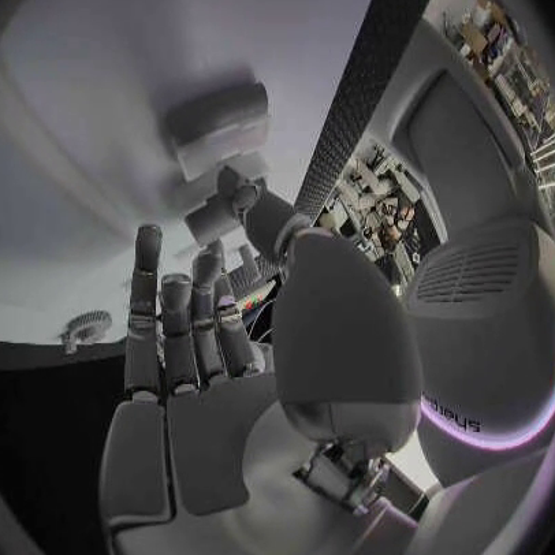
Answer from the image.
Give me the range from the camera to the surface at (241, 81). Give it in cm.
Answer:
7.4
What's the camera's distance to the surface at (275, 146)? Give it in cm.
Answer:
13.4
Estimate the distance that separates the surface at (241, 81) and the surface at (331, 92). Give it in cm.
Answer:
7.9
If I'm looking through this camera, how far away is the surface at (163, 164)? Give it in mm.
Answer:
88
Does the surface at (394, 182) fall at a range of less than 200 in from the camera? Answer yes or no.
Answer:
yes
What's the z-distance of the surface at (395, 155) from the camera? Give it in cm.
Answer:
26.5
